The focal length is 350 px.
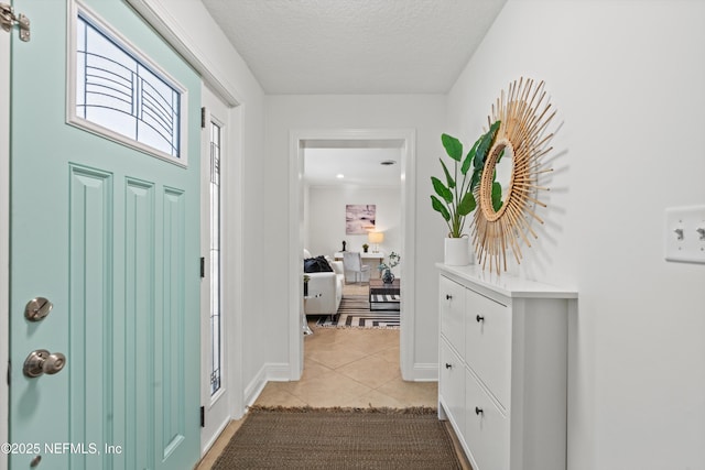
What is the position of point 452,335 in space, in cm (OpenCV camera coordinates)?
(54, 54, 189)

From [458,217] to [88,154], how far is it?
1.79 m

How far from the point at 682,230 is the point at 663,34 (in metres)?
0.48

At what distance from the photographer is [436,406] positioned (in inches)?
94.4

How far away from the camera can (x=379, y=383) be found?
279 centimetres

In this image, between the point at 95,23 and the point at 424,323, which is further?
the point at 424,323

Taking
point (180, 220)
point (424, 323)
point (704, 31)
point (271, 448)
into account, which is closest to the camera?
point (704, 31)

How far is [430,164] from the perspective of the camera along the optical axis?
2.87 meters

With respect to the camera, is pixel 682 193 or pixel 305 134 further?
pixel 305 134

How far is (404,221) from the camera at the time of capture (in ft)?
9.52

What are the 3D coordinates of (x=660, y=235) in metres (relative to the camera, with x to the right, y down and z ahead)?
(0.75, 0.00, 0.86)

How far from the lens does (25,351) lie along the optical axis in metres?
0.86

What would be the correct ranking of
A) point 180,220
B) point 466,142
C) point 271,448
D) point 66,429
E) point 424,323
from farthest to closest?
point 424,323 > point 466,142 > point 271,448 > point 180,220 > point 66,429

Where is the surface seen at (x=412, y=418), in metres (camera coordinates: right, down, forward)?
(0.39, 1.18, 2.26)

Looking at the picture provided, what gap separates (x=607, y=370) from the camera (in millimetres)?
1037

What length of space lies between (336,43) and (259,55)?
0.54 m

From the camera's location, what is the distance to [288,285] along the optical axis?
287cm

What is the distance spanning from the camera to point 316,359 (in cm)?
329

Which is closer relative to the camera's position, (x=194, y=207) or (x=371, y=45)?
(x=194, y=207)

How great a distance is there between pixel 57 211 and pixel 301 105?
223 cm

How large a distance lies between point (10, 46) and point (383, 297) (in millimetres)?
5505

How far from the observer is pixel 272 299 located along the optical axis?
9.42 ft

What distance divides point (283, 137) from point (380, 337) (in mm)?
2423
